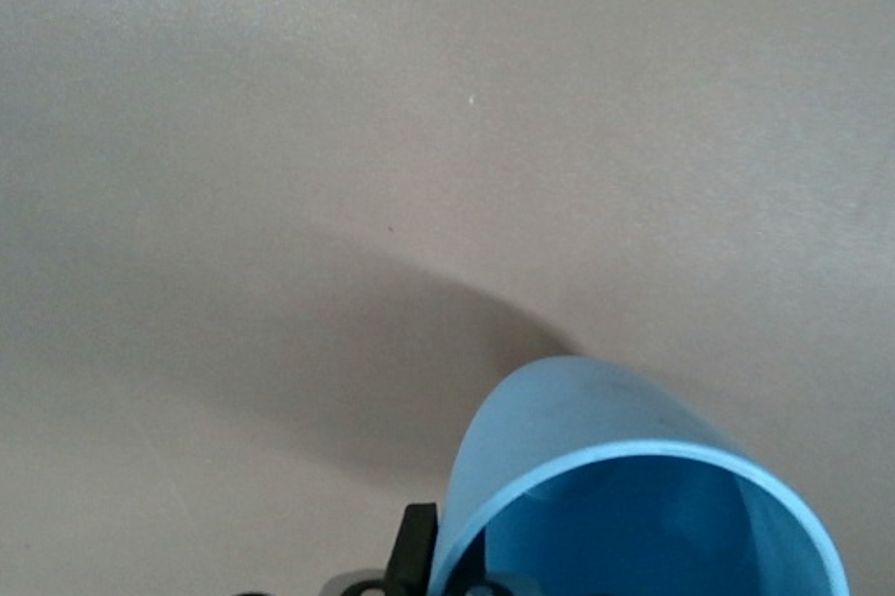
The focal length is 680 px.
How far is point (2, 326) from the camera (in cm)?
22.3
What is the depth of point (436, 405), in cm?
22.7
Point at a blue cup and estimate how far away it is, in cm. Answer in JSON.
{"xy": [603, 491], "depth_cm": 22.3}
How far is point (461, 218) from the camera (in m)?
0.212
